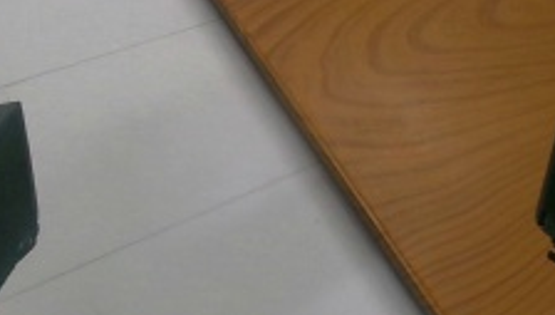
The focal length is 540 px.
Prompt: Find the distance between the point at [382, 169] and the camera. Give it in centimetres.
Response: Roughly 23.0 centimetres.

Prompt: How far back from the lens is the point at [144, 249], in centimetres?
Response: Roughly 20.1 centimetres.

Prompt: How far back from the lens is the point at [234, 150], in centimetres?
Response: Roughly 22.9 centimetres.

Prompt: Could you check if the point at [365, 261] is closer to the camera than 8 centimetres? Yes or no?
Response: No.

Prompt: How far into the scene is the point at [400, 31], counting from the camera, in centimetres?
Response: Roughly 27.5 centimetres.

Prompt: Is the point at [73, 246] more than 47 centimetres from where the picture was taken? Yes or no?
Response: No.

